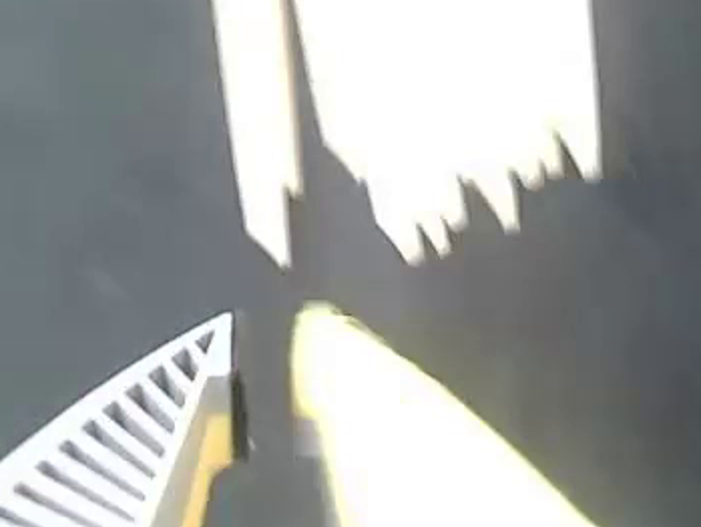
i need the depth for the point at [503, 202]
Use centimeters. 23.1 centimeters
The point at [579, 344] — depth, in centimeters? 21.6 centimeters
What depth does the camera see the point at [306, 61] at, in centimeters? 25.9 centimeters
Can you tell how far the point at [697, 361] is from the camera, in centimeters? 21.0 centimeters
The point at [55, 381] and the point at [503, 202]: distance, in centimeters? 12.7 centimeters
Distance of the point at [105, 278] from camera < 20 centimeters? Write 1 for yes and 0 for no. 0
